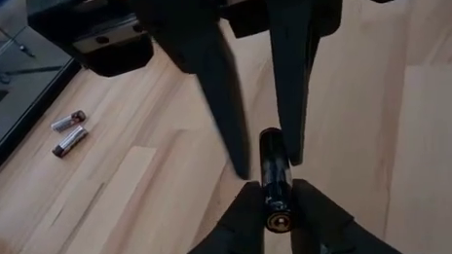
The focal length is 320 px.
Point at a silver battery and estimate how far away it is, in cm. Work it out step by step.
Location: (78, 134)
Edge pixels: (55, 155), (84, 129)
Span in pixels = √((84 - 55)² + (155 - 129)²) = 39 px
Physical span ≈ 4.8 cm
Depth = focal length × physical span / span in pixels = 320 × 4.8 / 39 = 39.4 cm
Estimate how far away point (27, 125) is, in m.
0.50
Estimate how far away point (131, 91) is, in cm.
44.2
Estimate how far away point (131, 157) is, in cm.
35.3
